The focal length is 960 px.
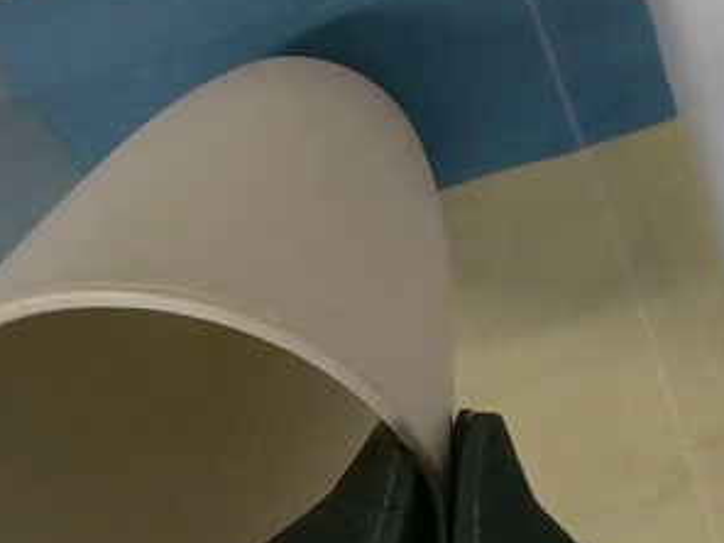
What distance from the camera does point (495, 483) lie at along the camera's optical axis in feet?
0.36

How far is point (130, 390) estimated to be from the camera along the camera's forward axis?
184 mm

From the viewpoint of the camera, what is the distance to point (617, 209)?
227mm

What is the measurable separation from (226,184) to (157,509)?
0.209ft

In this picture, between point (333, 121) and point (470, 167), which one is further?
point (470, 167)

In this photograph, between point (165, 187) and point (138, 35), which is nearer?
point (165, 187)

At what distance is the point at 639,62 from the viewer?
21.4 cm

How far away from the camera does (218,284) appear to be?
0.12 m

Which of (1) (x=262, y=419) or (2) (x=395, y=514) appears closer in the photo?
(2) (x=395, y=514)

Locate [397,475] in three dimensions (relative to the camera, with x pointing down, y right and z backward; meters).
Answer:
(0.024, 0.004, -0.114)

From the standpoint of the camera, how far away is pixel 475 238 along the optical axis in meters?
0.24

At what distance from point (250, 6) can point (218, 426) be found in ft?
0.33

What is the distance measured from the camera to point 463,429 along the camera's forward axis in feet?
0.44

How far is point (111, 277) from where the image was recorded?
0.12 meters

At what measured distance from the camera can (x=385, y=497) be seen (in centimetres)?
10.6

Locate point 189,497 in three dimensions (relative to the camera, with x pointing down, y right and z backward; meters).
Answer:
(0.041, -0.031, -0.179)

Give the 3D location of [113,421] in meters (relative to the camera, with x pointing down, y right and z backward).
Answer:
(0.027, -0.044, -0.178)

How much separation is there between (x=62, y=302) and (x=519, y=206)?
0.14 meters

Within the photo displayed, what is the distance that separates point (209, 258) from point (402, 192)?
2.45 inches

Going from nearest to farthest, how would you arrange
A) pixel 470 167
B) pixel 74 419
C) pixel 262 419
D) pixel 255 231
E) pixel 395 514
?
pixel 395 514
pixel 255 231
pixel 74 419
pixel 262 419
pixel 470 167

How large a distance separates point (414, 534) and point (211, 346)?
99mm

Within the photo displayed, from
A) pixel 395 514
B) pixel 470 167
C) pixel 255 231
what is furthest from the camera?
pixel 470 167

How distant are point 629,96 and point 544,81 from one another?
20 millimetres
